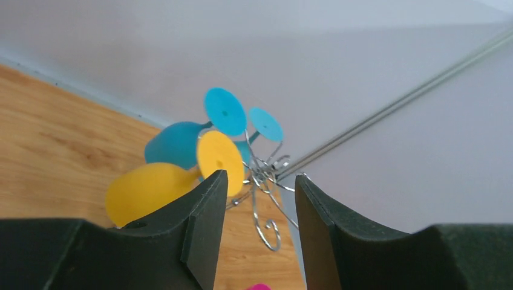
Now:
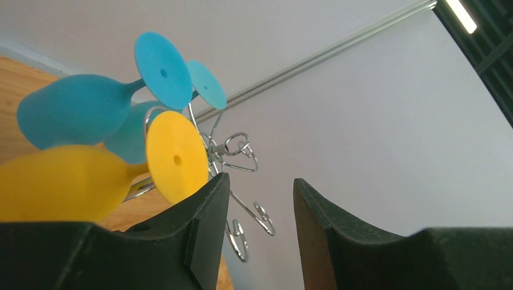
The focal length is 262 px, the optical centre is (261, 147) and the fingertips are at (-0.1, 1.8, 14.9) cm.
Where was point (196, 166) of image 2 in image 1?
[234, 171]
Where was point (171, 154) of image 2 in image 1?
[215, 160]
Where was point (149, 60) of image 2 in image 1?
[214, 105]
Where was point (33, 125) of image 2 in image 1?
[151, 156]
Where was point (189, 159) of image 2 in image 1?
[230, 166]
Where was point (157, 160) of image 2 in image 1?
[205, 163]
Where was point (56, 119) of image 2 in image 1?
[162, 151]
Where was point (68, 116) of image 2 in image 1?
[168, 148]
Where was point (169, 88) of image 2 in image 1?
[228, 122]
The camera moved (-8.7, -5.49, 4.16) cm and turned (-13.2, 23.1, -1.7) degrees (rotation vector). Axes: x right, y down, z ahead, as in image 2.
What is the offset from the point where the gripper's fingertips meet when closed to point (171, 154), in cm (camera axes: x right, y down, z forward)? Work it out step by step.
In image 1: (215, 160)
Lens distortion: small
Without the rotation = (215, 160) rotated by (13.2, -23.1, 1.7) degrees = (88, 92)
Parallax in x = 88 - 171 = -83 px
Pixels from centre = 88 - 261 = -173 px
Depth = (focal length * move right - pixels from centre * move ahead) / parallax = (262 * (-8.7) - (-173) * 4.16) / (-83) = (-2279.4 - (-719.68)) / (-83) = -1559.72 / (-83) = 18.8 cm
Right of the camera = (x - centre x) * depth / focal length = (171 - 261) * 18.8 / 262 = -6.5 cm
Down from the camera = (y - centre y) * depth / focal length = (154 - 147) * 18.8 / 262 = 0.5 cm
From the fingertips = (right, down, depth) - fingertips = (-6.5, 0.5, 18.8) - (-0.1, 1.8, 14.9) = (-6.4, -1.3, 3.9) cm
Between the fingers? no
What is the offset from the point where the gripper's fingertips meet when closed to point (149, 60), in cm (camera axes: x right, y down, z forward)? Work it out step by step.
In image 1: (214, 105)
Lens distortion: small
Without the rotation = (214, 105) rotated by (13.2, -23.1, 1.7) degrees = (82, 20)
Parallax in x = 82 - 149 = -67 px
Pixels from centre = 82 - 261 = -179 px
Depth = (focal length * move right - pixels from centre * move ahead) / parallax = (262 * (-8.7) - (-179) * 4.16) / (-67) = (-2279.4 - (-744.64)) / (-67) = -1534.76 / (-67) = 22.9 cm
Right of the camera ~ -9.9 cm
Down from the camera ~ -7.8 cm
From the fingertips = (right, down, depth) - fingertips = (-9.9, -7.8, 22.9) - (-0.1, 1.8, 14.9) = (-9.8, -9.6, 8.0) cm
Between the fingers? no
